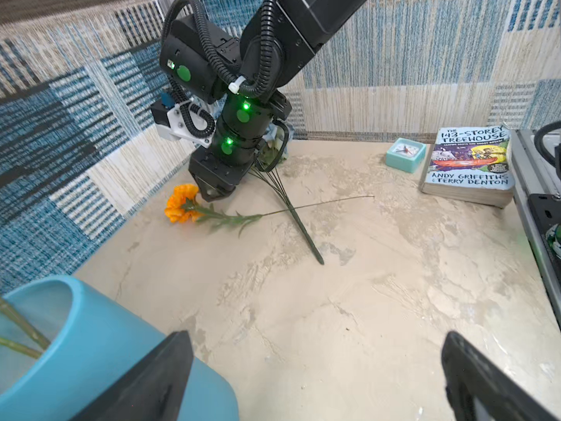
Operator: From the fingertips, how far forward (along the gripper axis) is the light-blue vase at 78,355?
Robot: about 0.022 m
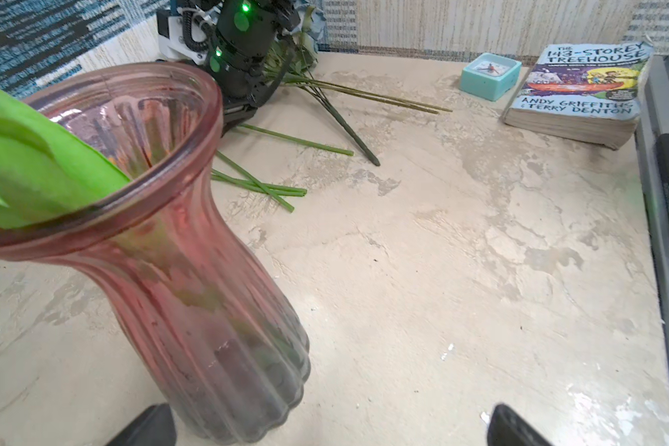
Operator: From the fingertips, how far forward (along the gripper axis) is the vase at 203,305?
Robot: about 0.066 m
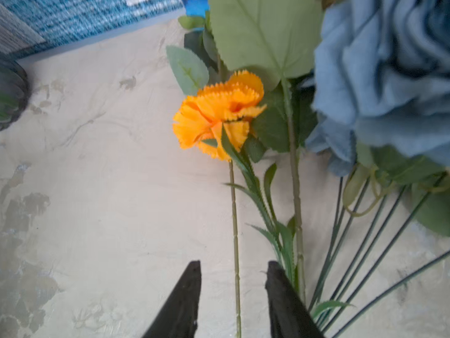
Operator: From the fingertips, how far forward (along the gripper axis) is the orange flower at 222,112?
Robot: about 0.054 m
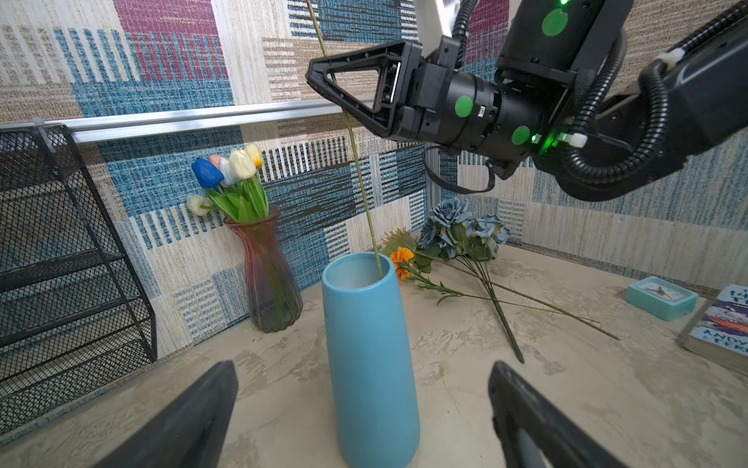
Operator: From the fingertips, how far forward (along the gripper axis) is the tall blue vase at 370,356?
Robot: about 0.098 m
